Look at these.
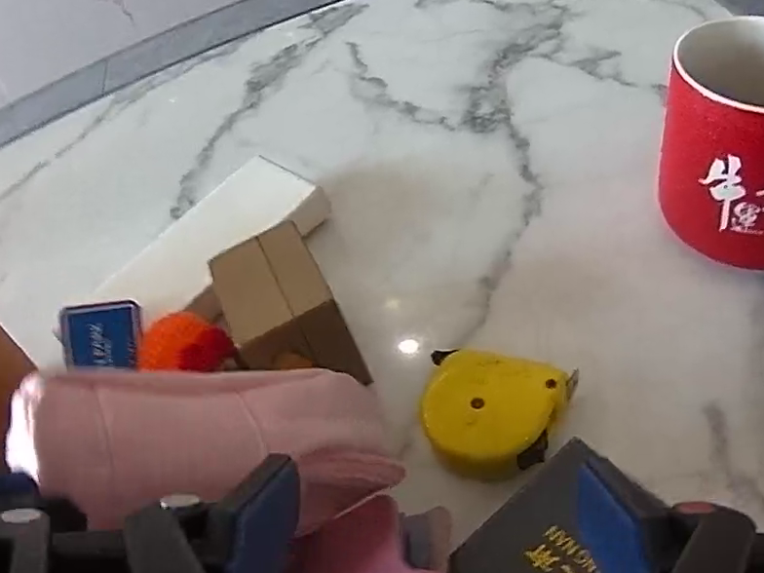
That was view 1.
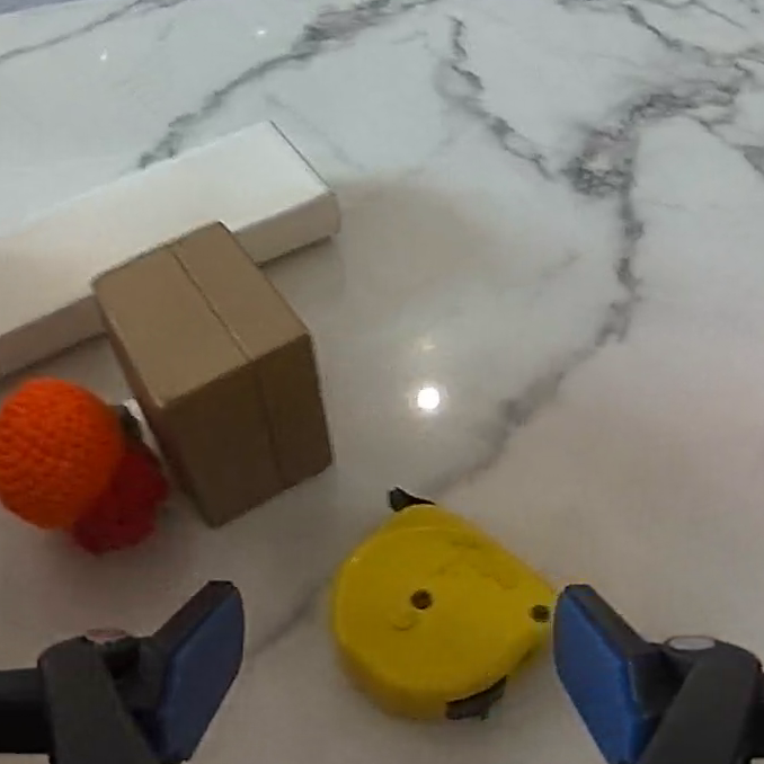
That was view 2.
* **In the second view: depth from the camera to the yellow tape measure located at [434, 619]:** 206 millimetres
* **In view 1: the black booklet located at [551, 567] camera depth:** 223 millimetres
